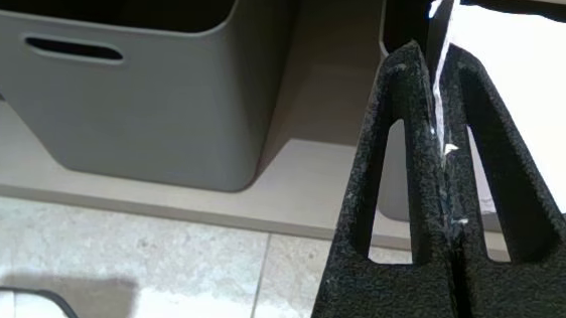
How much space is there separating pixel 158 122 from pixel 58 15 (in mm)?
174

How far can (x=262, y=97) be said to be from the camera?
2.292 feet

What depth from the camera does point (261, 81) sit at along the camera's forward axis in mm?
668

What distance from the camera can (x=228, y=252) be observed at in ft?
2.59

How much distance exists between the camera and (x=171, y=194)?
0.79 meters

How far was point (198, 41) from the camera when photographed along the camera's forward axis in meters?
0.52

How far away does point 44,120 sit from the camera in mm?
699

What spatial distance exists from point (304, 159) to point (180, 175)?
0.14m

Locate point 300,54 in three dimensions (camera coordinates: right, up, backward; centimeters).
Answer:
(2.3, 13.6, -85.0)

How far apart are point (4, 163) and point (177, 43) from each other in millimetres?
393

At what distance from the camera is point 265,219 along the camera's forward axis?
771 mm

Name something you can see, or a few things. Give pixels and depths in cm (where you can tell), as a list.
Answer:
- torn scrap (535, 103)
- grey tubs (82, 74): 59.6 cm

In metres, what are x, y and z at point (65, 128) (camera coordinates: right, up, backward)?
(-0.219, 0.034, -0.703)

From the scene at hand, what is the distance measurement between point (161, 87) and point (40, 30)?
106mm

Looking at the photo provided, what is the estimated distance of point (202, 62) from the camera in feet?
1.78
